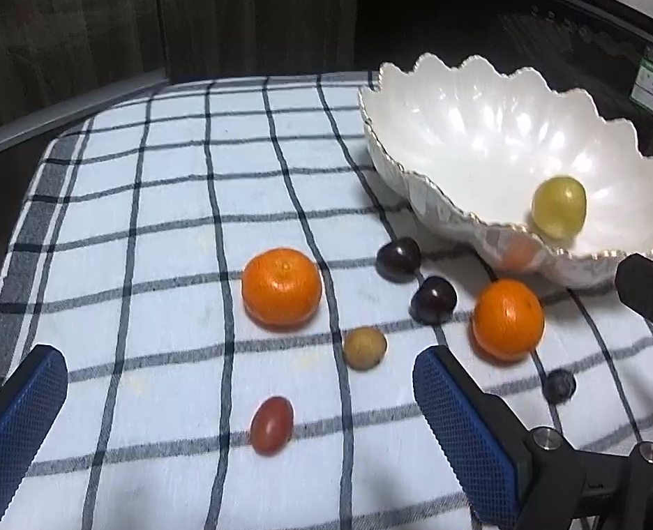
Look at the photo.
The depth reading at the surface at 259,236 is 287 mm.
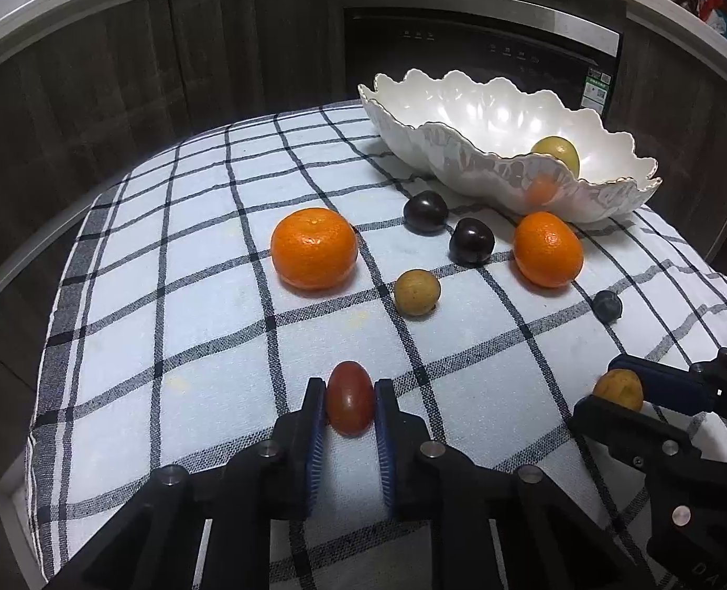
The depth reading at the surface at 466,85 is 325 mm.
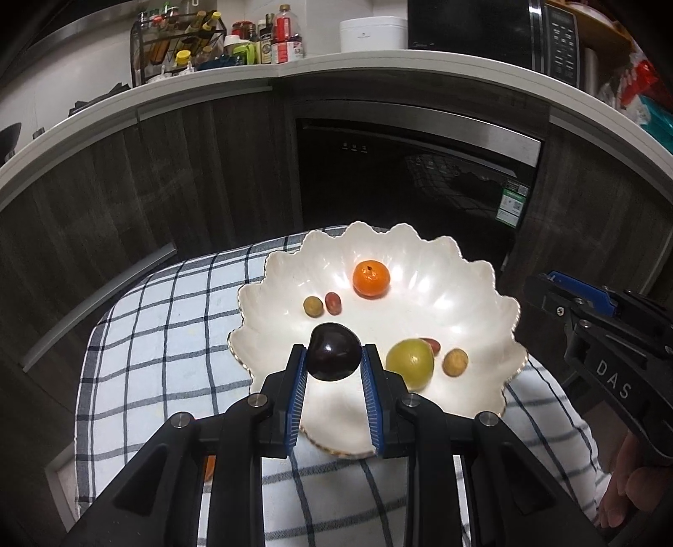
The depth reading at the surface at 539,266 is 382 mm.
